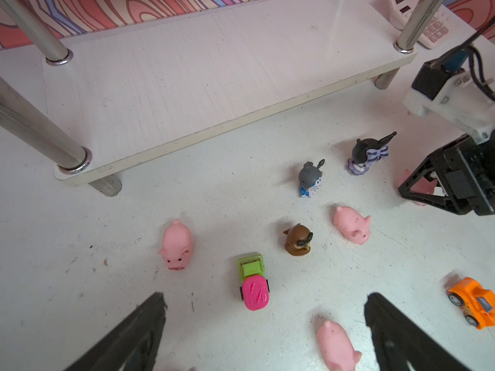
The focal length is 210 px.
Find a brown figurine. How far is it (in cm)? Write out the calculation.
Position in the image: (300, 234)
Edge pixels: (297, 224), (300, 255)
Apparent size = √((300 − 297)² + (255 − 224)²) = 31 px
True size ≈ 3.3 cm
Depth = focal length × true size / apparent size = 210 × 3.3 / 31 = 22.4 cm
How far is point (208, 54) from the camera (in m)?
0.295
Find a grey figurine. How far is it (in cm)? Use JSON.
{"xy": [311, 175], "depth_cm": 25.5}
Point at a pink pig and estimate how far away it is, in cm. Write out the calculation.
Position in the image: (176, 252)
Edge pixels: (162, 241), (192, 251)
Apparent size = √((192 − 162)² + (251 − 241)²) = 32 px
True size ≈ 3.4 cm
Depth = focal length × true size / apparent size = 210 × 3.4 / 32 = 22.3 cm
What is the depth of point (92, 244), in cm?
24.6
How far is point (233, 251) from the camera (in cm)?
25.4
